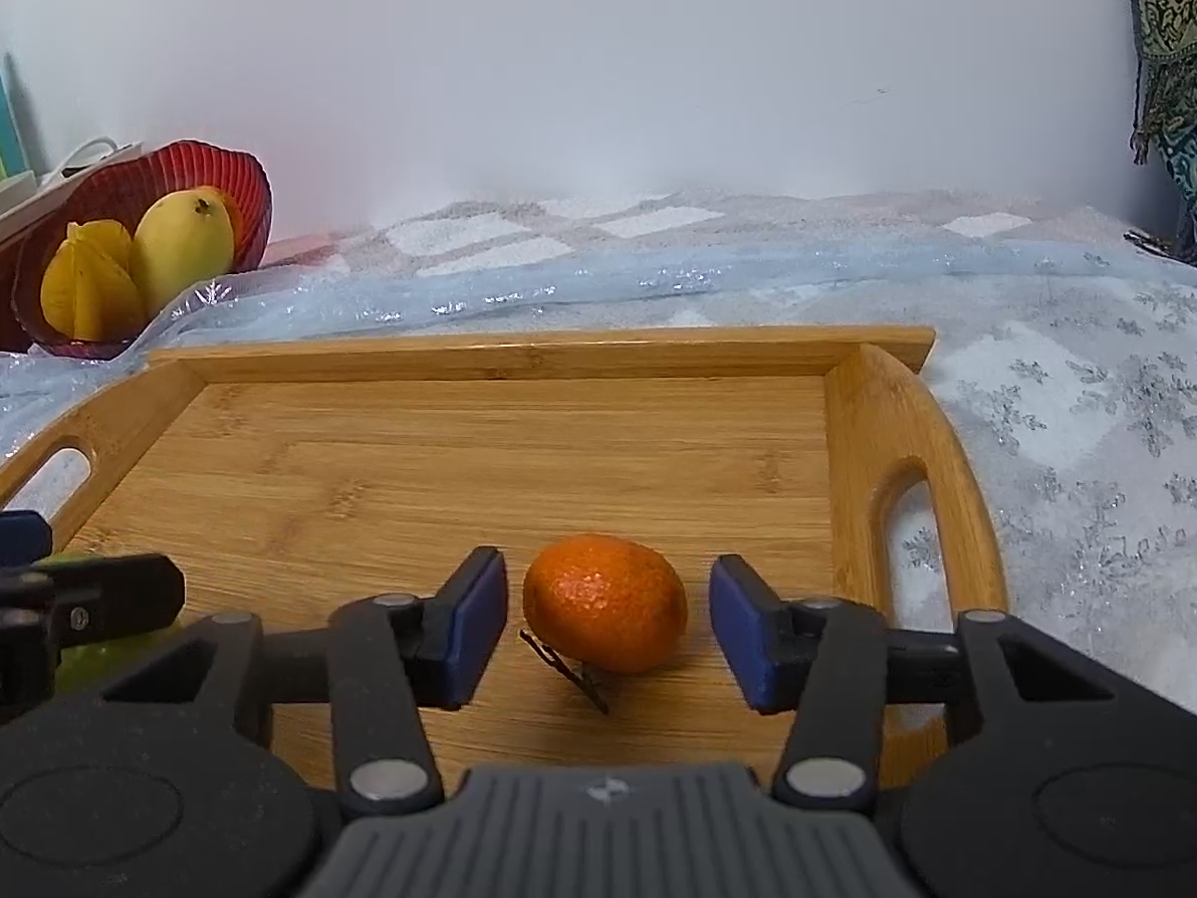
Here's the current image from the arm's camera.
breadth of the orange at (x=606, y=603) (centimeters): 4.0
